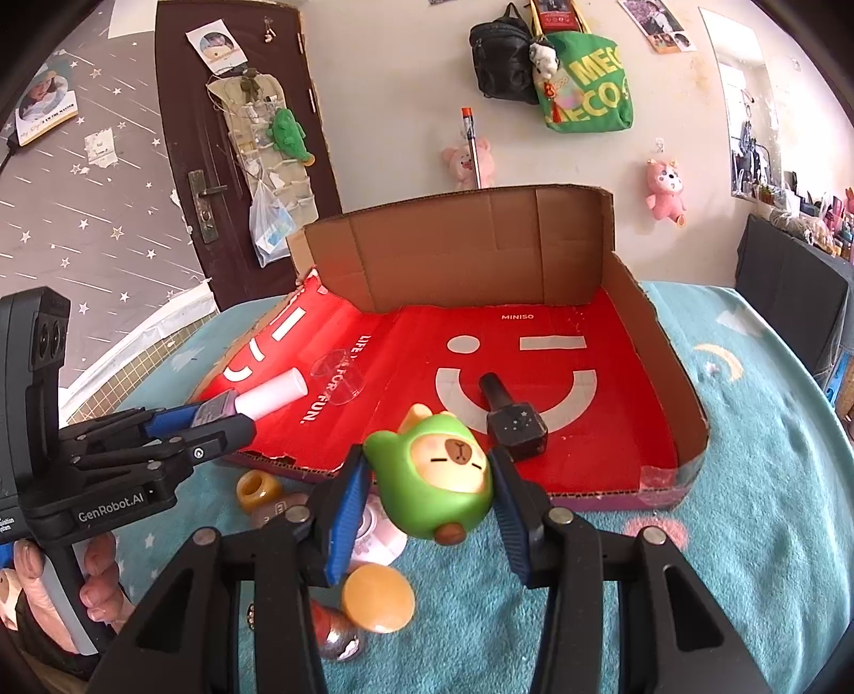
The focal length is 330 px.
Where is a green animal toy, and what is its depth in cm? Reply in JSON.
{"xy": [431, 468], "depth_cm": 9.4}
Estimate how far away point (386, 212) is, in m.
0.33
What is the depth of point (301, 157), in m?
1.03
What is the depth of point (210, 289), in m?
0.88
